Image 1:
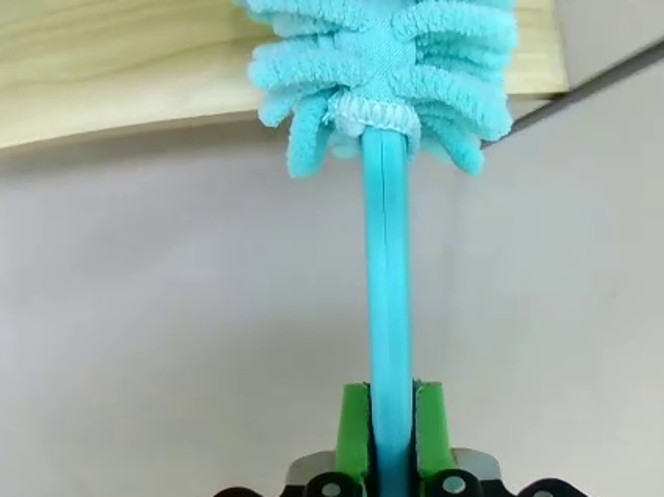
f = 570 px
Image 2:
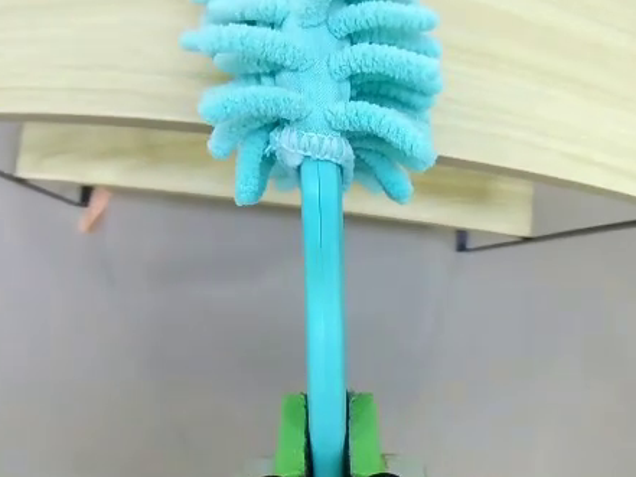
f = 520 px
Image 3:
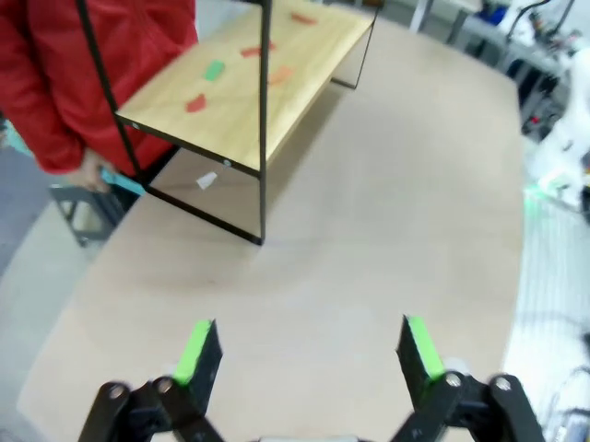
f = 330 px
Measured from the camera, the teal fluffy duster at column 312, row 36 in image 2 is 5 inches away.
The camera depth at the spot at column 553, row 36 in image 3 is 58 inches.
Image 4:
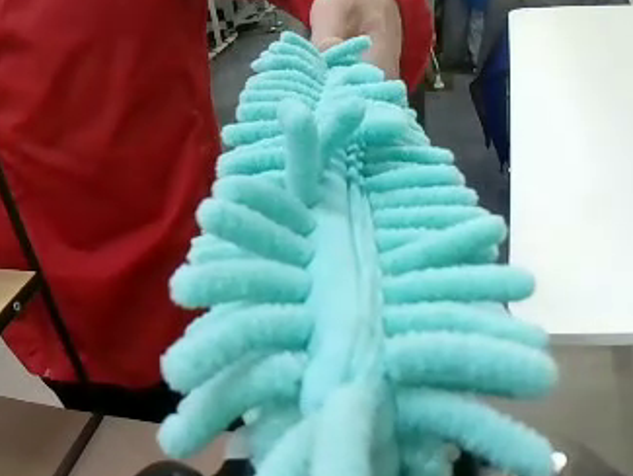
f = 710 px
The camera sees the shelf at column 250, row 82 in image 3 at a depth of 15 inches.
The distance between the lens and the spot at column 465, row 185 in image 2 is 15 inches.
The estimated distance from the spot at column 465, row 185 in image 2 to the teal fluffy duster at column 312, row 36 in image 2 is 11 inches.
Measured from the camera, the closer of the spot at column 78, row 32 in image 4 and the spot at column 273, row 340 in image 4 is the spot at column 273, row 340 in image 4.
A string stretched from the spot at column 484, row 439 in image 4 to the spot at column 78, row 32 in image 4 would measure 24 inches.
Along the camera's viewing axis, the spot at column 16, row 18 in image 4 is 24 inches out.
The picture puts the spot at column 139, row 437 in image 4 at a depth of 23 inches.
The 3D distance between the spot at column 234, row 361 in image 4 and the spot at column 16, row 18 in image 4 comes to 24 inches.
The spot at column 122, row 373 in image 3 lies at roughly 14 inches from the camera.
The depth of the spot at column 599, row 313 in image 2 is 22 inches.
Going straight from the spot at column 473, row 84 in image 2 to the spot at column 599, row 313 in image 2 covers 18 inches.
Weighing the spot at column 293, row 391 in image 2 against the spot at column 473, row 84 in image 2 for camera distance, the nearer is the spot at column 473, row 84 in image 2.
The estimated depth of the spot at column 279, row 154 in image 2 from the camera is 5 inches.
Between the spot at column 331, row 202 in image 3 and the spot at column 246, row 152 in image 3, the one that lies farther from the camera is the spot at column 331, row 202 in image 3.
